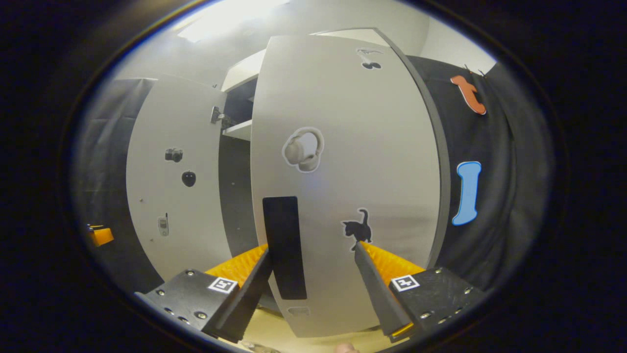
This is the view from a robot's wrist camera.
The spot at pixel (222, 175) has a depth from the camera of thirty-nine centimetres.
Between the spot at pixel (196, 222) and the spot at pixel (229, 179), the lens is nearest to the spot at pixel (196, 222).
Of the spot at pixel (226, 151) and the spot at pixel (441, 128), the more distant from the viewpoint is the spot at pixel (226, 151).
The distance between the lens and the spot at pixel (436, 116) is seventeen centimetres.
